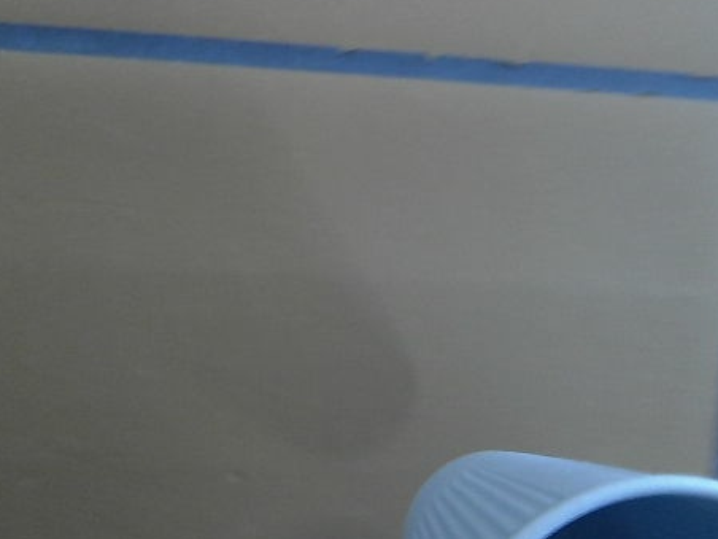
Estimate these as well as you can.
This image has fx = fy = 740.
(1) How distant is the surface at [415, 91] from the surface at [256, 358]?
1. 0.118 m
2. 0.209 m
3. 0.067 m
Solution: 1
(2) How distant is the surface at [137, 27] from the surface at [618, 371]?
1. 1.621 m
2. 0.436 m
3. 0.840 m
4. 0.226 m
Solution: 4
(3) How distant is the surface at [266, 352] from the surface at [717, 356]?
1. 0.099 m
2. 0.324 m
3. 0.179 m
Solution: 3
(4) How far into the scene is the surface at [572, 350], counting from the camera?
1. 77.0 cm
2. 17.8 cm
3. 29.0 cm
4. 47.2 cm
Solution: 3
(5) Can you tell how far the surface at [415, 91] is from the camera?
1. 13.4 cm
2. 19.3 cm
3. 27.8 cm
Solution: 3
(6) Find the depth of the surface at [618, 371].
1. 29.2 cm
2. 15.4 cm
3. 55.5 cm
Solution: 1
